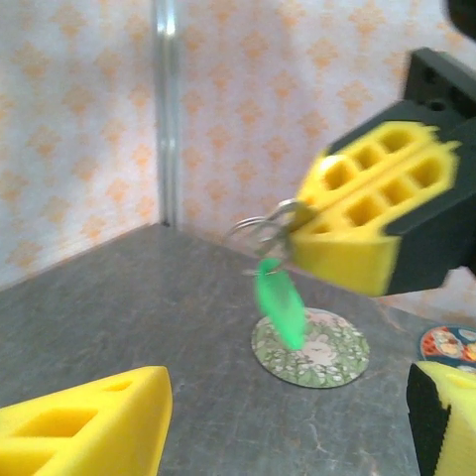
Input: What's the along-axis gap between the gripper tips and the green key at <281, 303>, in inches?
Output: 2.1 inches
